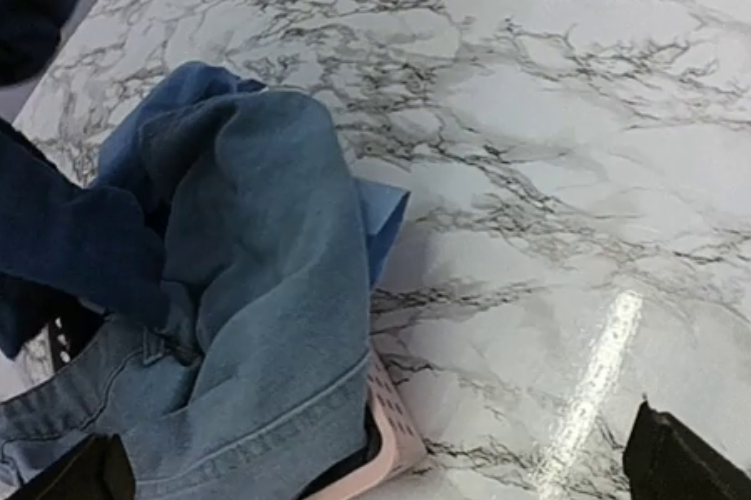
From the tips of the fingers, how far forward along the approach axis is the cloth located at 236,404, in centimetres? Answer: Still 10.6 cm.
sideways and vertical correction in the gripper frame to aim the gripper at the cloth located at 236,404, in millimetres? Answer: Go 55 mm to the left and 100 mm down.
